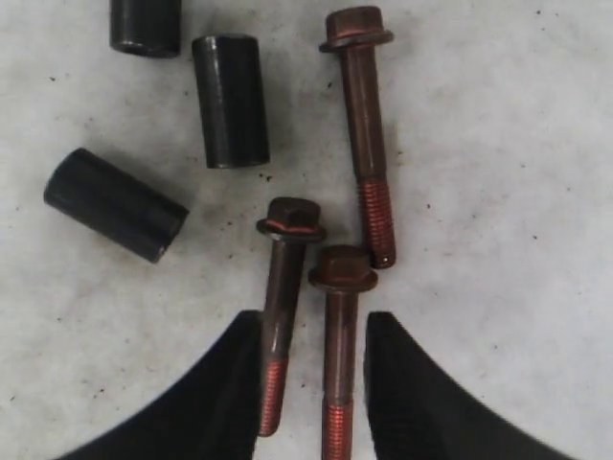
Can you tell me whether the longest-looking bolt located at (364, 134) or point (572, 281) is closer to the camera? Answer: The longest-looking bolt located at (364, 134), I think.
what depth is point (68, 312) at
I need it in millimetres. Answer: 143 mm.
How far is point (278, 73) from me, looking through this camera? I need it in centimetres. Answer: 13.7 cm or so.
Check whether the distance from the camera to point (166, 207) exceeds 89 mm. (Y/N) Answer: Y
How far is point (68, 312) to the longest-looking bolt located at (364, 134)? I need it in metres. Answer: I'd say 0.102 m.
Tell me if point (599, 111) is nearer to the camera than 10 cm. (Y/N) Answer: N
